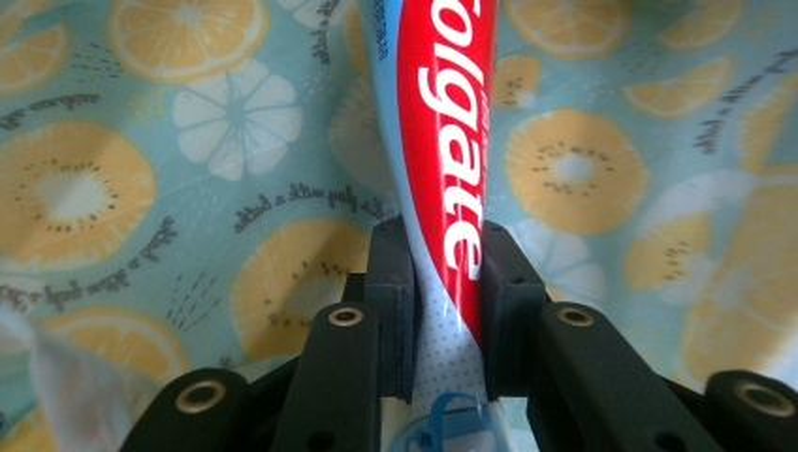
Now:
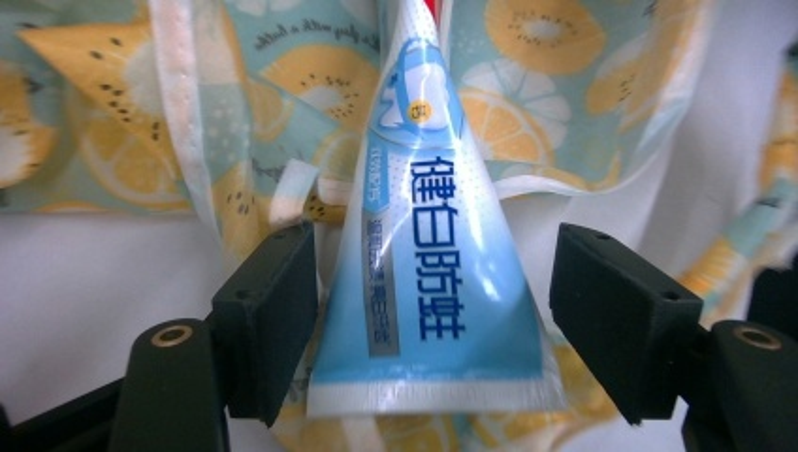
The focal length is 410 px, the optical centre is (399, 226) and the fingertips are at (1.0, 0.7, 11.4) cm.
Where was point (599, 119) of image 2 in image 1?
[642, 300]
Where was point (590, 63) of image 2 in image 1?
[629, 213]
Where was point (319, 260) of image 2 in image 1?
out of view
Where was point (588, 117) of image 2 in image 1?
[628, 294]
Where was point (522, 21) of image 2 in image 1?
[549, 159]
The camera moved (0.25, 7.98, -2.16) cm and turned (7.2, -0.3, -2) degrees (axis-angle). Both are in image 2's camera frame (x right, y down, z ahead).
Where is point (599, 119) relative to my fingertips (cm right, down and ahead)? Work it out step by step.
Match in image 1: (642, 300)
Lens distortion: small
Without the rotation = (642, 300) rotated by (-7.2, 0.3, 2) degrees = (649, 364)
Disparity in y = 364 - 119 = 245 px
Pixels from centre = 364 - 226 = 138 px
Depth = (focal length * move down - pixels from centre * move ahead) / disparity = (410 * 7.98 - 138 * (-2.16)) / 245 = (3271.8 - (-298.08)) / 245 = 3569.88 / 245 = 14.6 cm
Right of the camera = (x - centre x) * depth / focal length = (599 - 399) * 14.6 / 410 = 7.1 cm
Down from the camera = (y - centre y) * depth / focal length = (119 - 226) * 14.6 / 410 = -3.8 cm
Offset = (right, down, depth) - fingertips = (7.1, -3.8, 14.6) - (1.0, 0.7, 11.4) = (6.1, -4.5, 3.2) cm
Between the fingers? no
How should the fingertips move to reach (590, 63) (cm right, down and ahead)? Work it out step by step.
Match in image 1: (629, 213)
Lens distortion: small
Without the rotation = (629, 213) rotated by (-7.2, 0.3, 2) degrees = (632, 273)
Disparity in y = 273 - 63 = 210 px
Pixels from centre = 273 - 226 = 47 px
Depth = (focal length * move down - pixels from centre * move ahead) / disparity = (410 * 7.98 - 47 * (-2.16)) / 210 = (3271.8 - (-101.52)) / 210 = 3373.32 / 210 = 16.1 cm
Right of the camera = (x - centre x) * depth / focal length = (590 - 399) * 16.1 / 410 = 7.5 cm
Down from the camera = (y - centre y) * depth / focal length = (63 - 226) * 16.1 / 410 = -6.4 cm
Offset = (right, down, depth) - fingertips = (7.5, -6.4, 16.1) - (1.0, 0.7, 11.4) = (6.5, -7.1, 4.7) cm
Between the fingers? no
